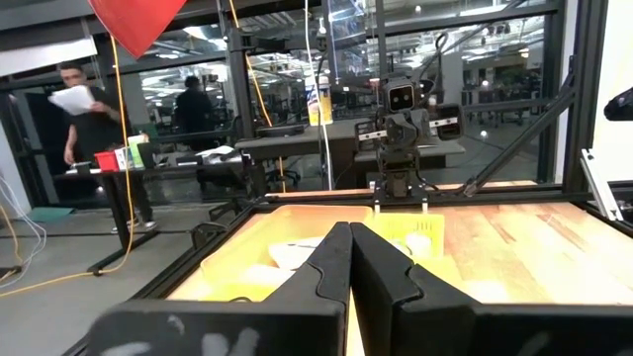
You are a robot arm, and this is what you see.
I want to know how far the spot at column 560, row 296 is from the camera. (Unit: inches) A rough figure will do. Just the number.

15

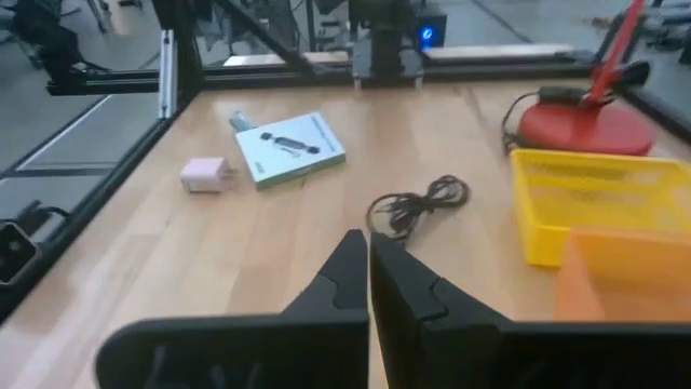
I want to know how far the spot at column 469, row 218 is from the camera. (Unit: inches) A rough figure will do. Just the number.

14

